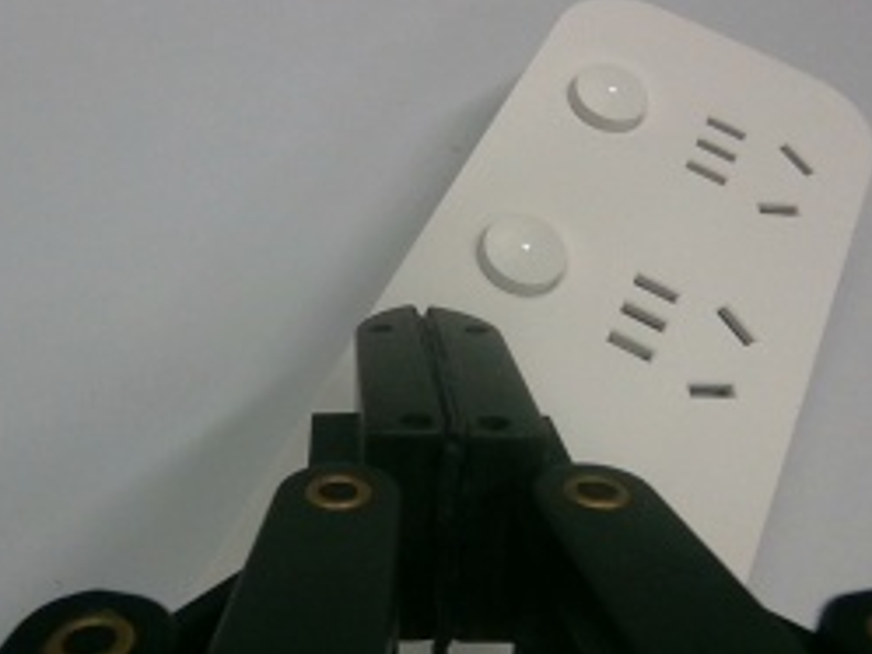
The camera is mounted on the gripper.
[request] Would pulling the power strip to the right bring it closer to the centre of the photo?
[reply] no
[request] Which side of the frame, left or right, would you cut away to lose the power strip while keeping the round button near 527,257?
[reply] right
